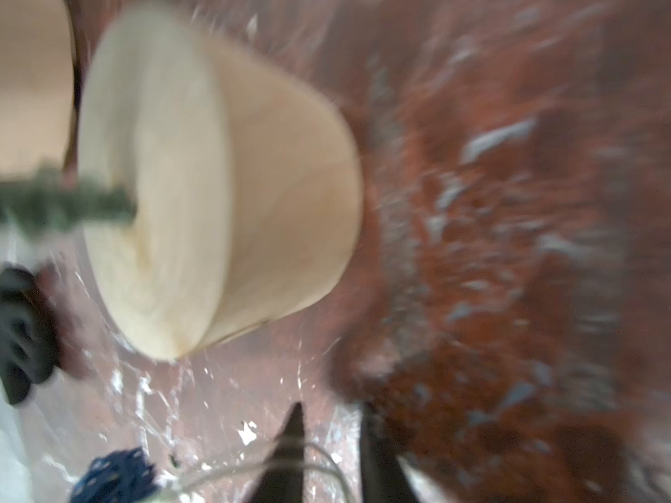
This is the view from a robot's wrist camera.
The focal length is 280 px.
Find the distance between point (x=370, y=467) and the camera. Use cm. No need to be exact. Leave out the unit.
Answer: 7
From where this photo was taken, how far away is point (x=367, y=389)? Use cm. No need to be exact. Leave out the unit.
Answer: 10
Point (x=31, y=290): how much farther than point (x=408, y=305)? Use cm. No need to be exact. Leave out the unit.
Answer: 26
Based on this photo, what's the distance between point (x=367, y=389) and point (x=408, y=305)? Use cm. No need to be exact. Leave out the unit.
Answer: 3
